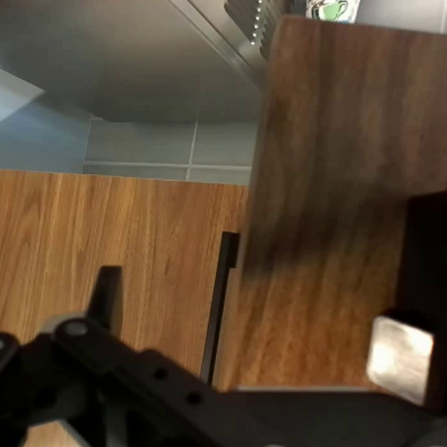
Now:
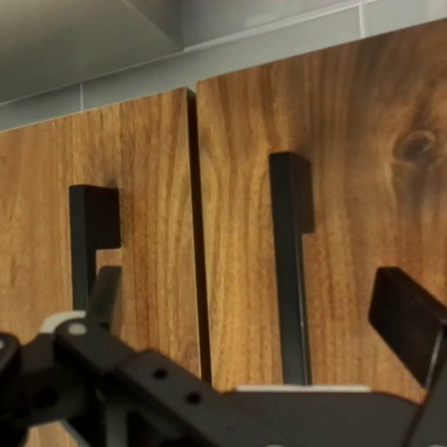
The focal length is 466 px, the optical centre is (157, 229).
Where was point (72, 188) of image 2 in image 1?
[224, 232]
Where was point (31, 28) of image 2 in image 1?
[182, 87]
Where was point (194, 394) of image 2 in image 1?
on the gripper
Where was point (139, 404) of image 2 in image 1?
on the gripper
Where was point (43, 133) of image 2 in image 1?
[203, 189]
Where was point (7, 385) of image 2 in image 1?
on the gripper
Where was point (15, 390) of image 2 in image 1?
on the gripper
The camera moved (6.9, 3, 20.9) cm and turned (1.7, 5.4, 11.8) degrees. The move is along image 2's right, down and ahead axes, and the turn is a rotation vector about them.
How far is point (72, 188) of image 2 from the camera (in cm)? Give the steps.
Match in image 1: (224, 232)
Lens distortion: small
Without the rotation = (224, 232) rotated by (-1.7, -5.4, -11.8) degrees = (181, 236)
Shift in x = 181 − 72 = 109 px
Pixels from centre = 181 − 157 = 24 px
Depth = (focal length × move right − pixels from centre × move ahead) ÷ shift = (466 × 6.9 − 24 × 20.9) ÷ 109 = (3215.4 − 501.6) ÷ 109 = 2713.8 ÷ 109 = 24.9 cm
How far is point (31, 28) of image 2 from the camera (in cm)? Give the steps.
Match in image 1: (182, 87)
Lens distortion: small
Without the rotation = (182, 87) rotated by (-1.7, -5.4, -11.8) degrees = (110, 104)
Shift in x = 110 − 31 = 79 px
Pixels from centre = 110 − 157 = -47 px
Depth = (focal length × move right − pixels from centre × move ahead) ÷ shift = (466 × 6.9 − (-47) × 20.9) ÷ 79 = (3215.4 − (-982.3)) ÷ 79 = 4197.7 ÷ 79 = 53.1 cm
